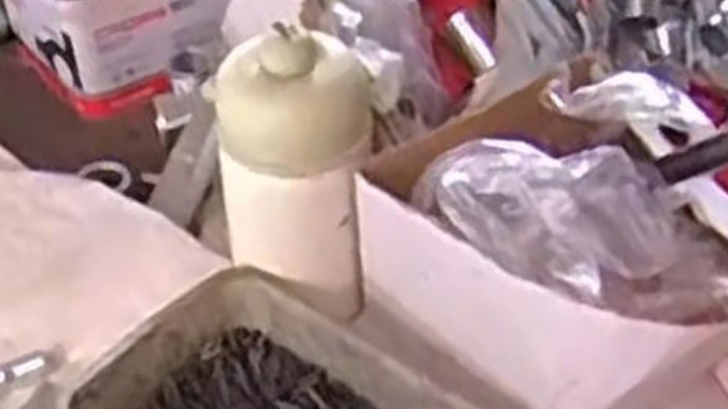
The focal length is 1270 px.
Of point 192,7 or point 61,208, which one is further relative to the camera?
point 192,7

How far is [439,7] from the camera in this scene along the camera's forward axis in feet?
2.160

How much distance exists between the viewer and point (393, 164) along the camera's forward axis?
0.580 metres

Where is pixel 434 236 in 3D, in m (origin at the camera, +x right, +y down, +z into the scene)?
(0.029, 0.013, 0.531)

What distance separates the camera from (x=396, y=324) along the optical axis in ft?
1.964

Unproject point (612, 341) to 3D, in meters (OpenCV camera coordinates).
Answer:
(0.097, 0.053, 0.497)

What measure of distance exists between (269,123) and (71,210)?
144 mm

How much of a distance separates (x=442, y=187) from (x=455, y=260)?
0.034 metres

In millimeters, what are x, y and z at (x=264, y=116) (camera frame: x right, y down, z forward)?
(-43, -37, 545)

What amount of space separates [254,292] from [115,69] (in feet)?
0.689

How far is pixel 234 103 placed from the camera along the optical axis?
1.797ft

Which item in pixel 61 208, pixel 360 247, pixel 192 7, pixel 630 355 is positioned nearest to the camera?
pixel 630 355

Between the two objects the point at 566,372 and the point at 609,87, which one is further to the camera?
the point at 609,87

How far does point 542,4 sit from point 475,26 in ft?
0.247

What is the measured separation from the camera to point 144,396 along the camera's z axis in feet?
1.798

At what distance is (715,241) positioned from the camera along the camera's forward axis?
55.0 cm

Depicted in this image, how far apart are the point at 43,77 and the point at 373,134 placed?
287 millimetres

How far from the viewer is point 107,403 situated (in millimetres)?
532

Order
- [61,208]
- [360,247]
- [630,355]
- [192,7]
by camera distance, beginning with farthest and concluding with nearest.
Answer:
1. [192,7]
2. [61,208]
3. [360,247]
4. [630,355]

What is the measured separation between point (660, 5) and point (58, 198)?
353 millimetres

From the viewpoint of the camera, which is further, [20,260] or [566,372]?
[20,260]

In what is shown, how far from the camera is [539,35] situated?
0.667 meters

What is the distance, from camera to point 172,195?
661mm
